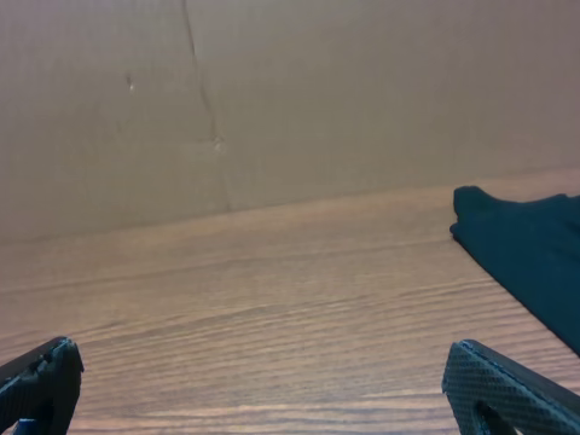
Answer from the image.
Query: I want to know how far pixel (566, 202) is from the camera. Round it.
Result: 48 centimeters
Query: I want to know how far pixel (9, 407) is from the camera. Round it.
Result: 7 centimeters
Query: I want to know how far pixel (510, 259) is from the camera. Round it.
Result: 42 centimeters
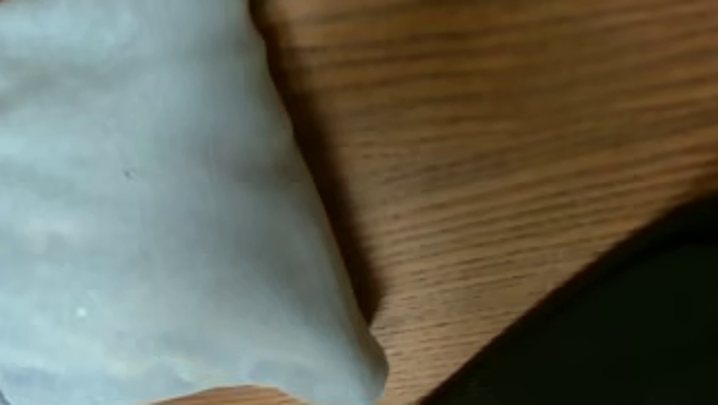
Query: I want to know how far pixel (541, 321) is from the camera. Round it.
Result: 24 centimeters
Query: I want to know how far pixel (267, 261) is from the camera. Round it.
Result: 21 centimeters
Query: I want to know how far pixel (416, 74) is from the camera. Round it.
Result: 21 centimeters
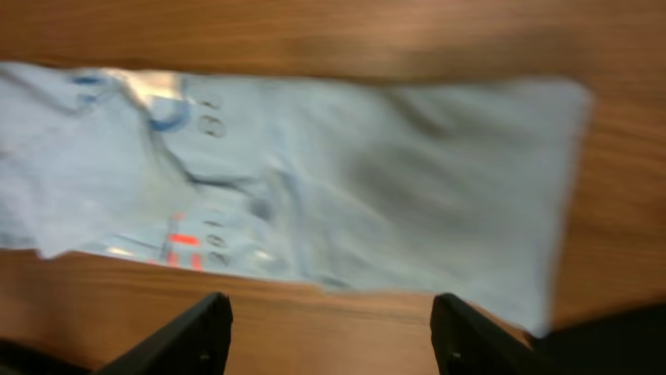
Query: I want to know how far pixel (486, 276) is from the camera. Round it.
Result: 23 centimeters
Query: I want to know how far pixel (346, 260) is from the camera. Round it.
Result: 26 centimeters
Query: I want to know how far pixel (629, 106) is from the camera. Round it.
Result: 18 centimeters
